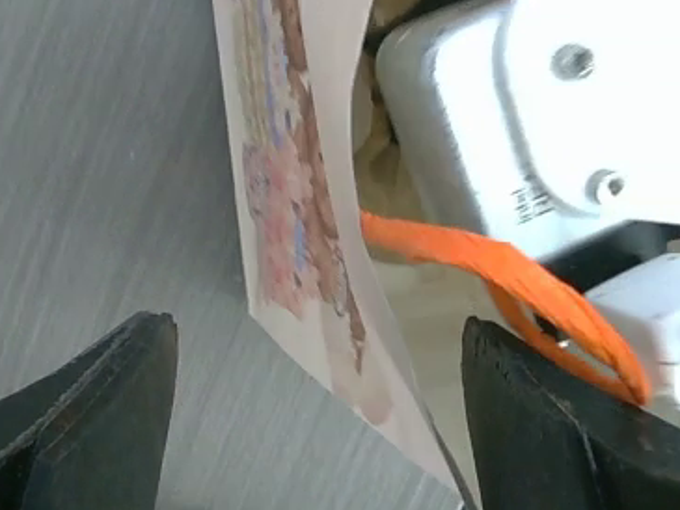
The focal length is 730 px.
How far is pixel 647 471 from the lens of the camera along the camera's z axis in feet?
0.23

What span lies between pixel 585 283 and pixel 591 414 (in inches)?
1.38

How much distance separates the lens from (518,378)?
0.355 ft

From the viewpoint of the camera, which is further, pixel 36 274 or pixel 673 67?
pixel 36 274

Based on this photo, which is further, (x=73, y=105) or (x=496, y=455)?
(x=73, y=105)

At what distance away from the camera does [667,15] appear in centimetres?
10.9

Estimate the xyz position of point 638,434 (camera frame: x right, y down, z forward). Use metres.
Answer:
(0.034, 0.021, 0.084)

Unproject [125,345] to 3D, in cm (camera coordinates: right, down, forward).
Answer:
(-3.6, 1.5, 12.3)

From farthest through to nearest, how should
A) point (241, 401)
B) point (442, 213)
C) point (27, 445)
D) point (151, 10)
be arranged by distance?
point (241, 401)
point (151, 10)
point (442, 213)
point (27, 445)

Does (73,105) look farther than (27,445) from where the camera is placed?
Yes

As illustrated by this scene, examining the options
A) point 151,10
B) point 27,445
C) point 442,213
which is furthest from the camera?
point 151,10

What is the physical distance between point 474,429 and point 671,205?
54 millimetres

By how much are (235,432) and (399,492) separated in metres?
0.10

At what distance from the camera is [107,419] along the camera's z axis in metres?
0.10

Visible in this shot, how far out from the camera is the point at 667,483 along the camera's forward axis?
62mm

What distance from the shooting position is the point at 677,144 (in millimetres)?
114

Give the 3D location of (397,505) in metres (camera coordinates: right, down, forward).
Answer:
(0.034, 0.146, 0.429)

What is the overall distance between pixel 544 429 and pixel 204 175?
313 millimetres

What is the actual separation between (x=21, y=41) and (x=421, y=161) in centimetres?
30.0

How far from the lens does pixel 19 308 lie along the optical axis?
384mm

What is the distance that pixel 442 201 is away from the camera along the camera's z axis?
0.445ft

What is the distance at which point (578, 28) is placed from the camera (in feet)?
0.35

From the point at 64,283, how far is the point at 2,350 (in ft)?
0.16
